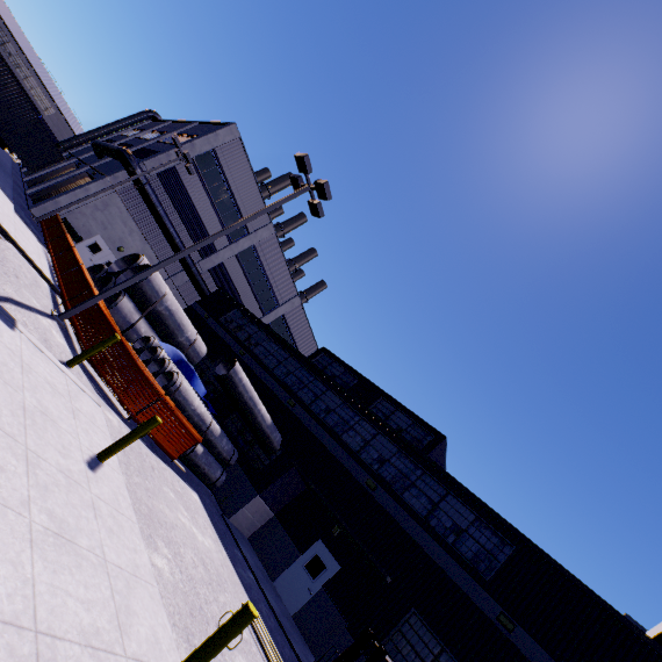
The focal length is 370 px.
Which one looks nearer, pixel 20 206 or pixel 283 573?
pixel 283 573

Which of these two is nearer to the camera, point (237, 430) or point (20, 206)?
point (237, 430)

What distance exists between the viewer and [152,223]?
92.2 ft

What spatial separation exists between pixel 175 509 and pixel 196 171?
25950 millimetres

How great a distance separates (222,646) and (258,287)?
33.2m

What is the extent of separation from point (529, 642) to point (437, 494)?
4.86 metres

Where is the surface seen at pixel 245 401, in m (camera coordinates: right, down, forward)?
(-3.45, 2.87, 14.91)

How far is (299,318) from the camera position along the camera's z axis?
132 ft

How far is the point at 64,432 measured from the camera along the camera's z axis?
6.10 meters

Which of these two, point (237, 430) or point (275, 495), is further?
point (237, 430)

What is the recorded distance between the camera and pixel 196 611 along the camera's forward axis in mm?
6524

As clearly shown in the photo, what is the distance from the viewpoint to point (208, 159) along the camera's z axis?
28.8 metres

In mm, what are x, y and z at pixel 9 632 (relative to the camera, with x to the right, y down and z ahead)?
(-2481, 2332, 2774)

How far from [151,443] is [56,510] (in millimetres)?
8203

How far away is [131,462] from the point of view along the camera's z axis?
8.81m

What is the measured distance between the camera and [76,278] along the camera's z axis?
14.9m

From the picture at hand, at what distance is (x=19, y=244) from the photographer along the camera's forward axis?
12.9m

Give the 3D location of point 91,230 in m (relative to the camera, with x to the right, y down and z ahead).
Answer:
(-16.56, -6.88, 25.97)

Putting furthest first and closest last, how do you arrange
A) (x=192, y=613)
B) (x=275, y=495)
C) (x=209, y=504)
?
(x=275, y=495) → (x=209, y=504) → (x=192, y=613)

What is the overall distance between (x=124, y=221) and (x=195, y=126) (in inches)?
507

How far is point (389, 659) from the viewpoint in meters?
8.93

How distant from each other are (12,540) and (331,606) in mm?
13510

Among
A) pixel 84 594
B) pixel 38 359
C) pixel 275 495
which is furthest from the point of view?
pixel 275 495
